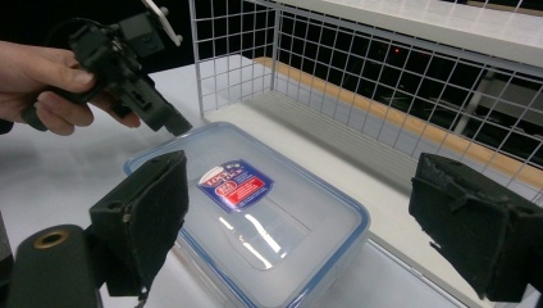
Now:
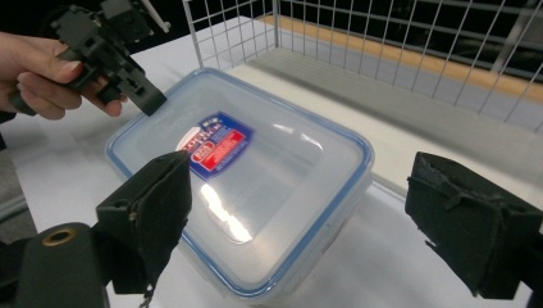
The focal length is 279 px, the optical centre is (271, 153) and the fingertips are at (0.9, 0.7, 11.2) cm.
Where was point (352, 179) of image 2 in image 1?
[354, 234]
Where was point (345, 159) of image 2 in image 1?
[347, 219]
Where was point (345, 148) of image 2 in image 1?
[347, 211]
